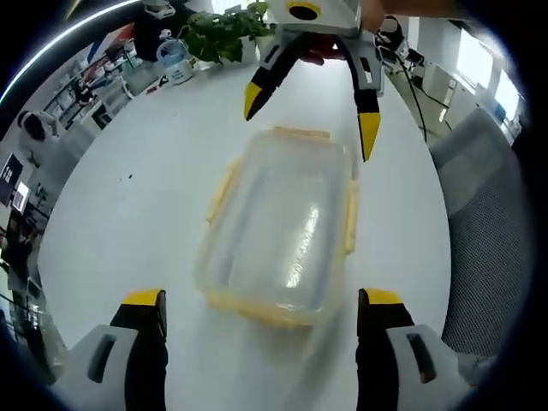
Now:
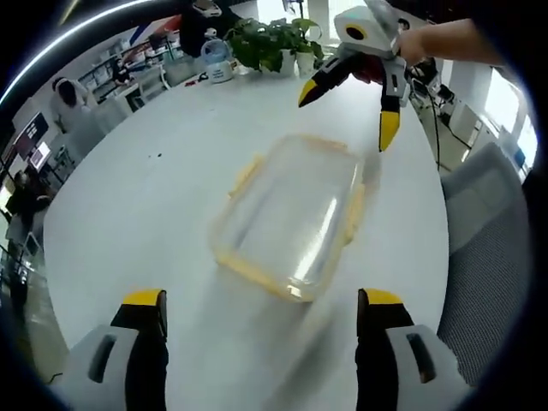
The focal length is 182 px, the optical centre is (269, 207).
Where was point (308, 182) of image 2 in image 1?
[291, 182]
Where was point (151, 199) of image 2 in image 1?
[131, 229]
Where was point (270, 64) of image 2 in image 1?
[230, 54]
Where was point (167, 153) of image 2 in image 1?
[138, 171]
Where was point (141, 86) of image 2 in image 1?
[105, 102]
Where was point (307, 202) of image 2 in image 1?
[294, 205]
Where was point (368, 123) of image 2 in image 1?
[344, 102]
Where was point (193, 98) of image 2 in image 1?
[156, 105]
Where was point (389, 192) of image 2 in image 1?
[379, 176]
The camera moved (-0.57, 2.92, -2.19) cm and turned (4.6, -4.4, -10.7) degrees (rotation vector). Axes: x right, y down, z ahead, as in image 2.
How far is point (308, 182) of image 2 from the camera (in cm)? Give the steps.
Match in image 1: (291, 182)
Lens distortion: small
Without the rotation = (291, 182) rotated by (-4.6, 4.4, 10.7) degrees = (308, 202)
Parallax in y = 202 - 182 = 20 px
Pixels from centre = 202 - 207 = -5 px
Depth = (focal length · move down - pixels from centre · move ahead) / parallax = (182 · 2.92 - (-5) · (-2.19)) / 20 = (531.44 - 10.95) / 20 = 520.49 / 20 = 26.0 cm
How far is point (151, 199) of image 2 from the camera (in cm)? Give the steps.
Match in image 1: (131, 229)
Lens distortion: too large to triangulate
Depth ≈ 27.3 cm
